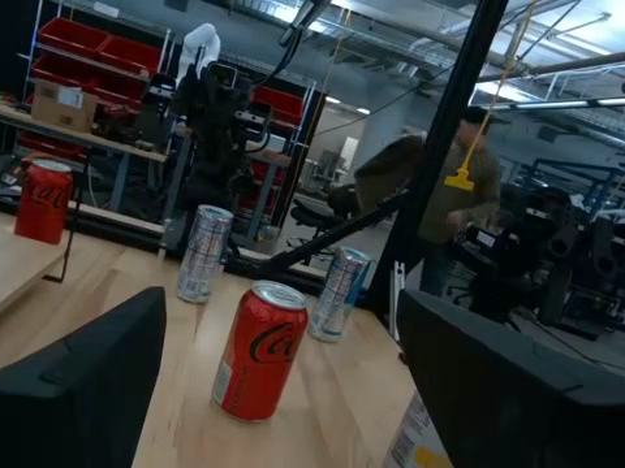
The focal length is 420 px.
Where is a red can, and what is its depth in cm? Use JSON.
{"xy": [271, 313], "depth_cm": 36.3}
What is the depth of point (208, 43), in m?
2.89
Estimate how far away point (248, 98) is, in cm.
60.1
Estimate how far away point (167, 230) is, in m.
0.81
